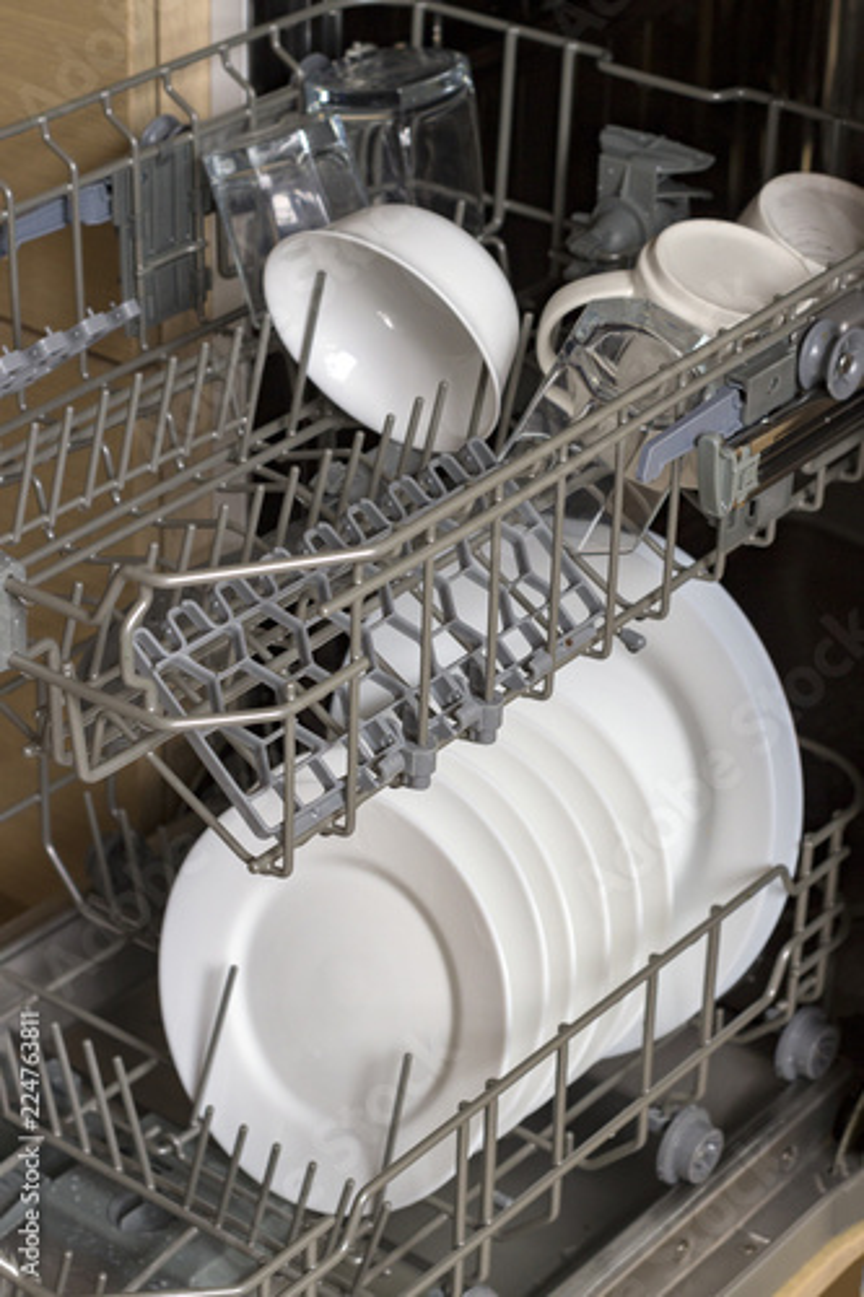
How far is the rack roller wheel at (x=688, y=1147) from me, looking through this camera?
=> roughly 160 centimetres
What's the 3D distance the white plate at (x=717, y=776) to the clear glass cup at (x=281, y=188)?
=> roughly 36 centimetres
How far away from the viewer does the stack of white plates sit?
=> roughly 155 centimetres
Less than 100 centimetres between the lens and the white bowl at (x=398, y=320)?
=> no
